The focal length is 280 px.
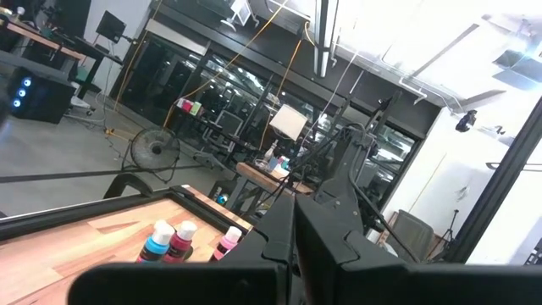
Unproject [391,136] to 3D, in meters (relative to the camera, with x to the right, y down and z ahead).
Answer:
(1.605, -0.247, 3.694)

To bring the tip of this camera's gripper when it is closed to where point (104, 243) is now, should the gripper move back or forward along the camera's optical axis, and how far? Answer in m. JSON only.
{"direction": "forward", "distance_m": 0.348}

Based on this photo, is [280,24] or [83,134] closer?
[83,134]

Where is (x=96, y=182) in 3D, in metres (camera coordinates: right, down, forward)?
(-1.564, 0.243, 2.410)

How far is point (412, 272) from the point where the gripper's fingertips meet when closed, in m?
0.074

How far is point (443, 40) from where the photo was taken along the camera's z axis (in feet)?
8.935

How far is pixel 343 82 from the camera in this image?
3830mm

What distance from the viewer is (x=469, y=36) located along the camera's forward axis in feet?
8.200

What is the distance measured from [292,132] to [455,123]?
103.74 inches

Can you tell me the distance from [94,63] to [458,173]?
5008mm

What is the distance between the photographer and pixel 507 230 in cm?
294.0

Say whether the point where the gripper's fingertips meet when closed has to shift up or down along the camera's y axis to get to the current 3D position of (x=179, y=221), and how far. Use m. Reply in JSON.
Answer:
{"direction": "down", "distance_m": 0.145}

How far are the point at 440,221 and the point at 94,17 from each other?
17.436 ft

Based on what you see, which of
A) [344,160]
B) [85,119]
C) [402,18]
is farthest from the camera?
[85,119]

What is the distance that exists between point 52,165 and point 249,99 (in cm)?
244.6

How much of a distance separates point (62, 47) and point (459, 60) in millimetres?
4236

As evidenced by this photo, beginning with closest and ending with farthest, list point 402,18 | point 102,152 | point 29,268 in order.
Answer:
point 29,268, point 402,18, point 102,152

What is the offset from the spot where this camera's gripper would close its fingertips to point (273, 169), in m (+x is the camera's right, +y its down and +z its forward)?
(0.000, 0.103, 2.175)

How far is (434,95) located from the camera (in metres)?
3.529

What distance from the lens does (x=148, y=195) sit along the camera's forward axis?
67.4cm

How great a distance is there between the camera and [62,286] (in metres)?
0.342

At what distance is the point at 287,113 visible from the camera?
211.6 centimetres

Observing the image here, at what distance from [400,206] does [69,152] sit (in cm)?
380.6

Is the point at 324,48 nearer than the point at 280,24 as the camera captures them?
Yes

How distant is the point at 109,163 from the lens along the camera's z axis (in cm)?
290.4

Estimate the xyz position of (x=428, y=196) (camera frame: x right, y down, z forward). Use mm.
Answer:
(1978, 522, 3473)
